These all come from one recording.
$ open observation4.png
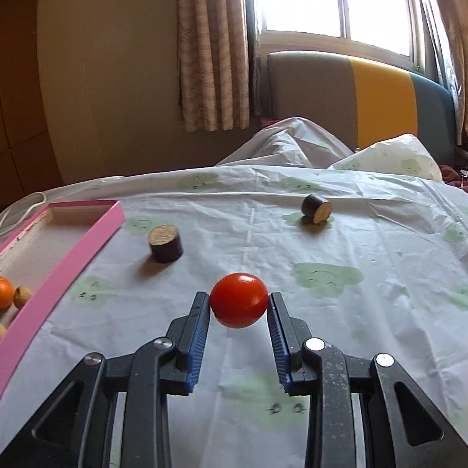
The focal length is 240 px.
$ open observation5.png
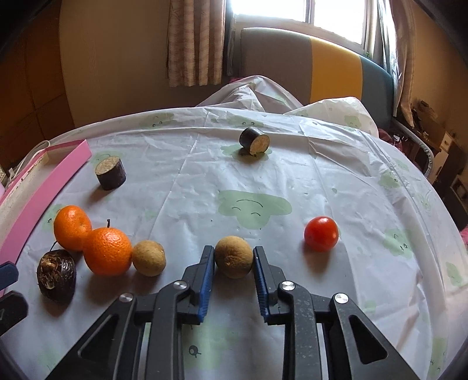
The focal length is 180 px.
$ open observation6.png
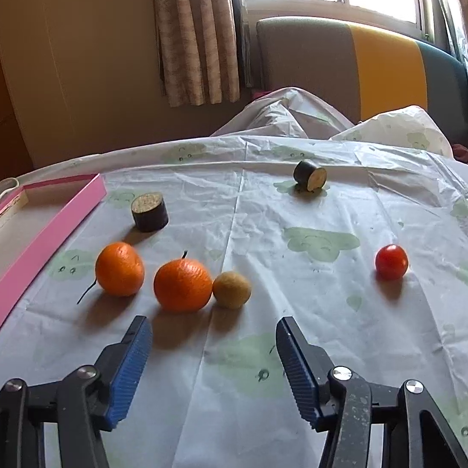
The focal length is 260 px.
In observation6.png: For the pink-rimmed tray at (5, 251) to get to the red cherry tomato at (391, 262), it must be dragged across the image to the right.
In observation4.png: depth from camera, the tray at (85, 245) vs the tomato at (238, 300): farther
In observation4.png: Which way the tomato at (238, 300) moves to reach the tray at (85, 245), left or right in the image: left.
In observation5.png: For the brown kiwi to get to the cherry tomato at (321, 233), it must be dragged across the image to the right.
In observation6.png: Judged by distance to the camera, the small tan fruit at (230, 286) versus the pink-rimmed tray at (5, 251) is closer.
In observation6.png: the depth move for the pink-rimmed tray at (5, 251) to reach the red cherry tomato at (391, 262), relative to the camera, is closer
